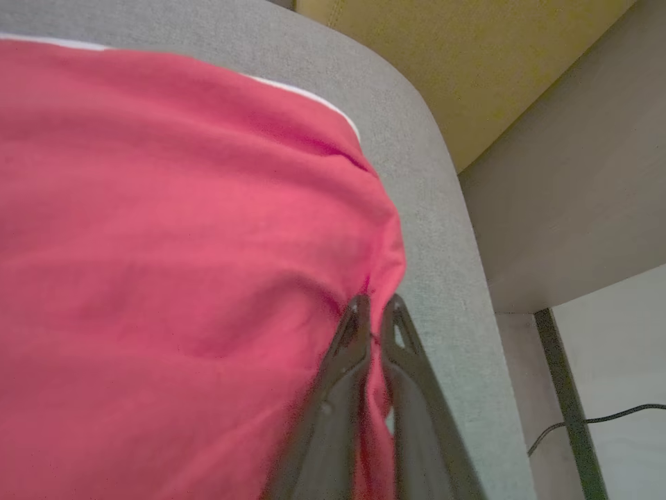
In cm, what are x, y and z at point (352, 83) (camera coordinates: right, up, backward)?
(1.5, 12.4, -26.4)

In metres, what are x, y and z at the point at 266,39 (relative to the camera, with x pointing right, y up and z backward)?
(-0.045, 0.144, -0.249)

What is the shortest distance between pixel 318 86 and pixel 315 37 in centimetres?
7.4

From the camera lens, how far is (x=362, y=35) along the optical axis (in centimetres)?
35.7

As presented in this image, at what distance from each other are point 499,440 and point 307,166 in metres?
0.165

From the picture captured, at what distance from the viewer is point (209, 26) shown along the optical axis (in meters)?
0.232

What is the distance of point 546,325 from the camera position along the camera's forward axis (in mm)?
666

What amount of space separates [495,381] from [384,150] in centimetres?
16.2

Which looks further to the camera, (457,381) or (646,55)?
(646,55)

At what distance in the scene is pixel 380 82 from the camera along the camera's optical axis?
28.7 centimetres

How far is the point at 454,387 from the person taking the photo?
0.532ft

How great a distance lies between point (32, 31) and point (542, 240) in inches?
19.94

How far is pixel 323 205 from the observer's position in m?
0.155

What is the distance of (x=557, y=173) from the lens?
425mm

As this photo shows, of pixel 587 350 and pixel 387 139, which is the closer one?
pixel 387 139

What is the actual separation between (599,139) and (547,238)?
0.427 ft

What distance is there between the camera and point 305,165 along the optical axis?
0.155 metres

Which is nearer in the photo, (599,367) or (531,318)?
(599,367)

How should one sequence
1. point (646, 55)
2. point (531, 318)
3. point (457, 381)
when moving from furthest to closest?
point (531, 318), point (646, 55), point (457, 381)

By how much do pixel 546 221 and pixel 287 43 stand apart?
1.244 ft

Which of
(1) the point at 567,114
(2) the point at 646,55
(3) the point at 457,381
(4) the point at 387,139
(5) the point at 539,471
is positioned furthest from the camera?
(5) the point at 539,471

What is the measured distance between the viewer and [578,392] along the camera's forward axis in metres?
0.577

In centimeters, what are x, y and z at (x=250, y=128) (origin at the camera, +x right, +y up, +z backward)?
(-3.5, 5.3, -15.8)
